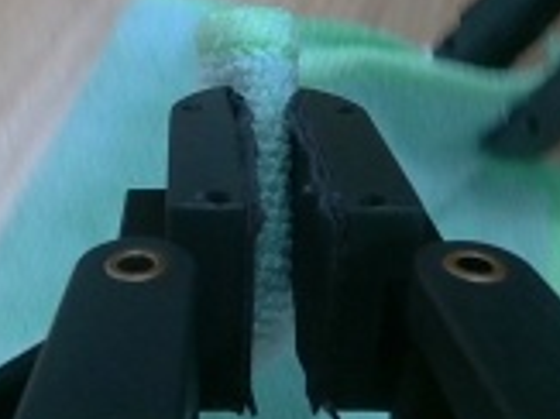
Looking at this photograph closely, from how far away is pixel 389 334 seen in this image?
0.087m

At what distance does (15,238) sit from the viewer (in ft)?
0.552

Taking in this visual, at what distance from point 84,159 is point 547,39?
0.148 m

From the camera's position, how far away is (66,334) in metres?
0.067

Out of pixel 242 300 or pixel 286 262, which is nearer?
pixel 242 300

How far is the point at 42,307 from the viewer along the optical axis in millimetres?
163

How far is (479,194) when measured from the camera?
200 millimetres

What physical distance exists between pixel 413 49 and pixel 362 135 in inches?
5.01

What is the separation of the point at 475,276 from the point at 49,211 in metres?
0.121

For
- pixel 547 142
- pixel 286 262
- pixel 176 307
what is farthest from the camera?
pixel 547 142

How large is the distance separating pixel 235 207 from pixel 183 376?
0.026m

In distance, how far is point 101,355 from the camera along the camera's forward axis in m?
0.064

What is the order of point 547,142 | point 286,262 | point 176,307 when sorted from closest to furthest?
point 176,307 < point 286,262 < point 547,142

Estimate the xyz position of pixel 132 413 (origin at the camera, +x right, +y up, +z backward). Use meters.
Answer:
(-0.012, -0.016, -0.058)

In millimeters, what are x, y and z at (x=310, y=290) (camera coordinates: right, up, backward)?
(4, -10, -95)

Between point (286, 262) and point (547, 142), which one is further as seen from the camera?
point (547, 142)

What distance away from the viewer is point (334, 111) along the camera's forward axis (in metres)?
0.116

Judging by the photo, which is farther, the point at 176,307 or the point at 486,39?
the point at 486,39

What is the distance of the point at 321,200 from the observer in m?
0.091

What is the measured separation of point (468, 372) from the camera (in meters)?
0.066

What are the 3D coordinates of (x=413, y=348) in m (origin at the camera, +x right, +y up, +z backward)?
(0.014, -0.014, -0.080)

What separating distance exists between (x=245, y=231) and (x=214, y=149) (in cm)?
1.8

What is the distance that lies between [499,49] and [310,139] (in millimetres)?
98
